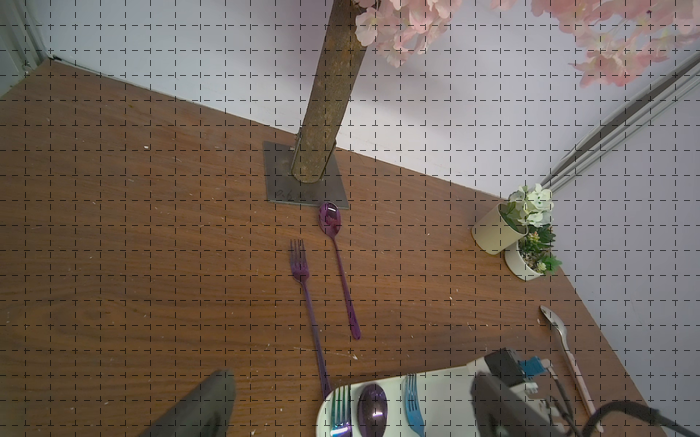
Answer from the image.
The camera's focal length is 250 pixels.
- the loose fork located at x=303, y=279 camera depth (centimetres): 35.8
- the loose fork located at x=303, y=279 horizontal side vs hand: left
